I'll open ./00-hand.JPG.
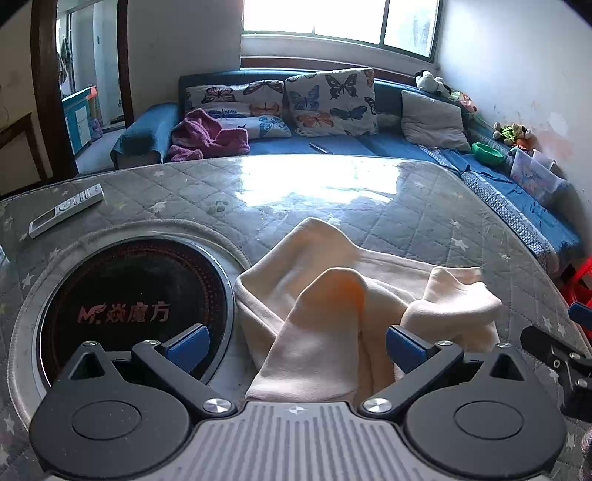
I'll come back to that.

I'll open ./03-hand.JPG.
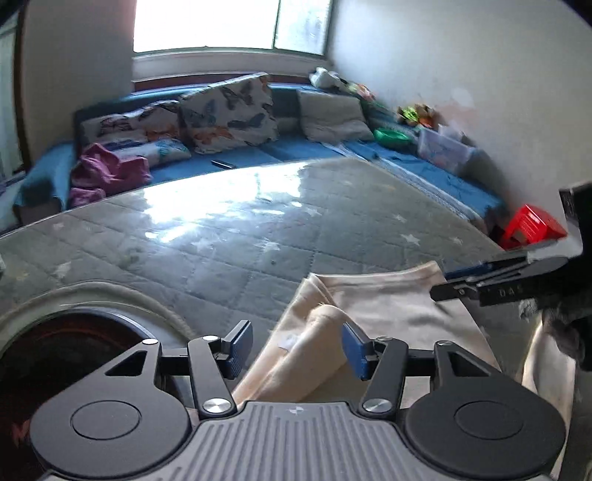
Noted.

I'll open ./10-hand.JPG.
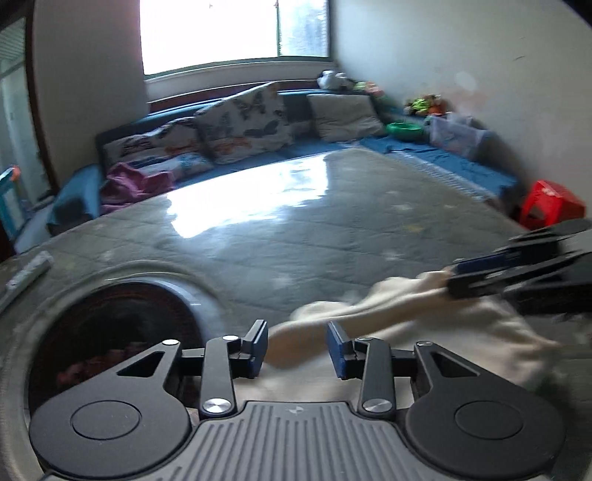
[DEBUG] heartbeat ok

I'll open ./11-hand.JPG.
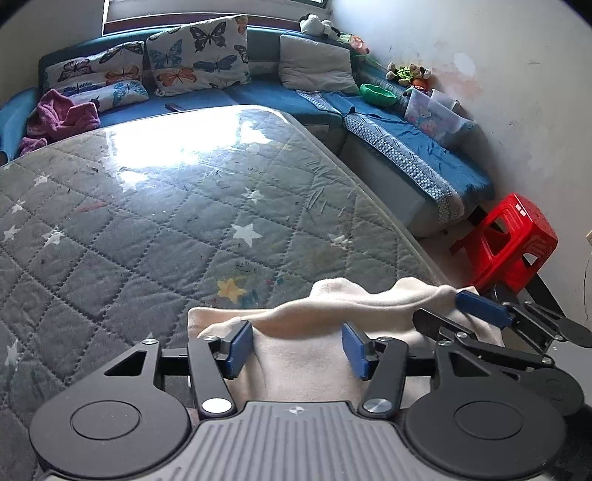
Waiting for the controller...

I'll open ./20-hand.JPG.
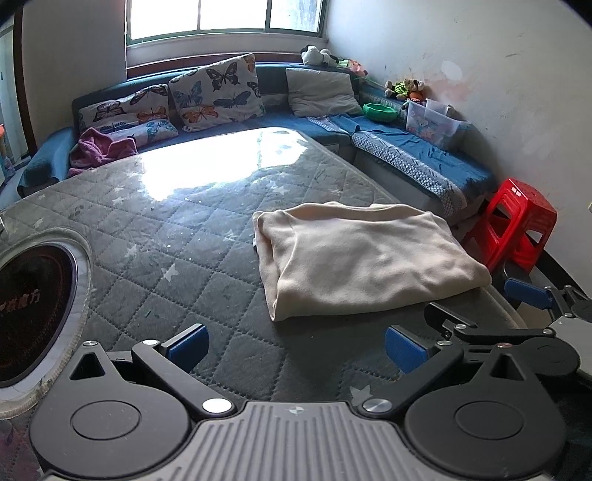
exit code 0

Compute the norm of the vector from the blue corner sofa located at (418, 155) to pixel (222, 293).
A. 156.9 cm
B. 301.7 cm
A.
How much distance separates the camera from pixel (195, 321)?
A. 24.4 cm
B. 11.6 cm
A.
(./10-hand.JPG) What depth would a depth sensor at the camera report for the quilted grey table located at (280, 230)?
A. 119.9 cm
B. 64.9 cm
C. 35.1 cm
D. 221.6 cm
C.
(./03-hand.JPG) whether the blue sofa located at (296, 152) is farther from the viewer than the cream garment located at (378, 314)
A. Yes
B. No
A.
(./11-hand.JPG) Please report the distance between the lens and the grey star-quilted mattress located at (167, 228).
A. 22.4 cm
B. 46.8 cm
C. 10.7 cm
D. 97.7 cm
A.
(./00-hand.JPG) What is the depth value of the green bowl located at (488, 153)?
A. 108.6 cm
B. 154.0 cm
B.
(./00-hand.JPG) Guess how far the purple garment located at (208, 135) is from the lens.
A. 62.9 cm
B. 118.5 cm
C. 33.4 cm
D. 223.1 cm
B.
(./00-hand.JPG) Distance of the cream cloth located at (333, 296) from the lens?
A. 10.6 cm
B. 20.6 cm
B.
